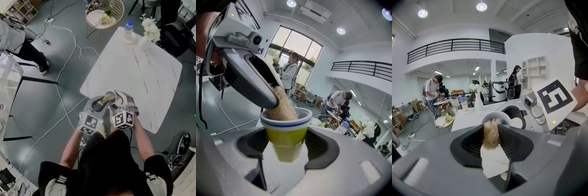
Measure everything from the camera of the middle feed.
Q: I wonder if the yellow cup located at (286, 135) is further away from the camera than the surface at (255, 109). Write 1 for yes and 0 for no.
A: 0
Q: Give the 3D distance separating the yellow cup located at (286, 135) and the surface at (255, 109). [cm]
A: Roughly 182.0 centimeters.
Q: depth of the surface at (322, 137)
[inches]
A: About 2.0 inches from the camera.
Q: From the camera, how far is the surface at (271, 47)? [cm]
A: The surface at (271, 47) sits about 299.9 centimeters away.
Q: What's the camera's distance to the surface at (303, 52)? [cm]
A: 350.6 centimeters or so.
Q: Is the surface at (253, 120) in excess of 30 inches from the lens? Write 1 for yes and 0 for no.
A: 1
